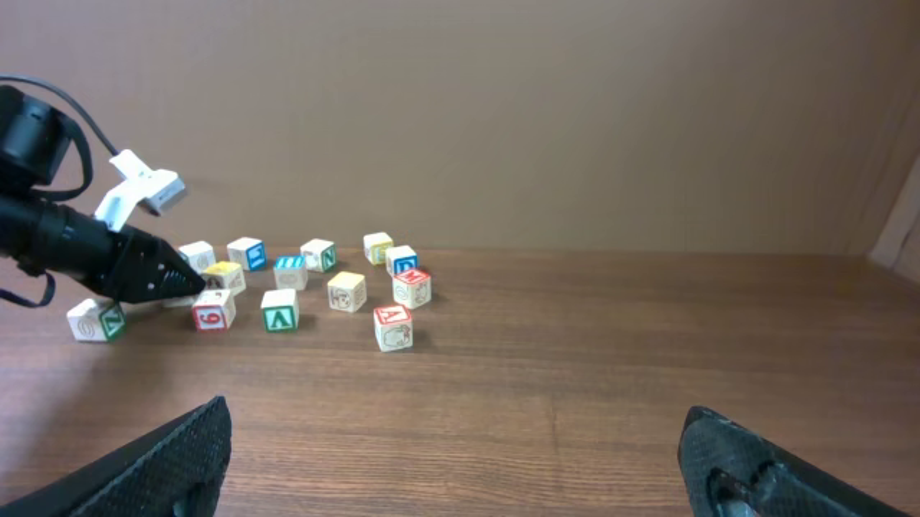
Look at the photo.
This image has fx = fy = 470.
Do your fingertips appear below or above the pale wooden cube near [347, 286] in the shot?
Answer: In the shot, the fingertips are below the pale wooden cube near [347, 286].
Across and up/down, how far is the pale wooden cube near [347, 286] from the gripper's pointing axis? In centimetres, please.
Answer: To center the pale wooden cube near [347, 286] on the tool axis, the gripper moves 11.5 cm left and 15.7 cm down.
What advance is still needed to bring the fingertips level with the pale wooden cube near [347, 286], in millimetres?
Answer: Something like 355 mm.
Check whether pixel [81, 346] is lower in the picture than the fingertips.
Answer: No.
